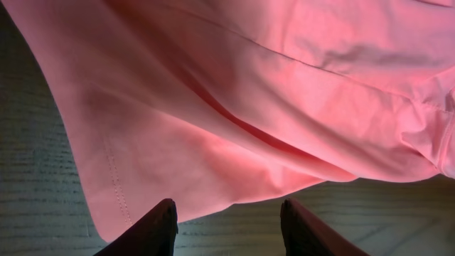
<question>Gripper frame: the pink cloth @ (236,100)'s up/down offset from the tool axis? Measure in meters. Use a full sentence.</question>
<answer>According to the wrist camera, the pink cloth @ (236,100) sits relative to the claw's center line at 0.019 metres up.</answer>
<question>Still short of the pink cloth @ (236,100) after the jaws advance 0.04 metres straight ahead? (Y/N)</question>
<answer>Y.</answer>
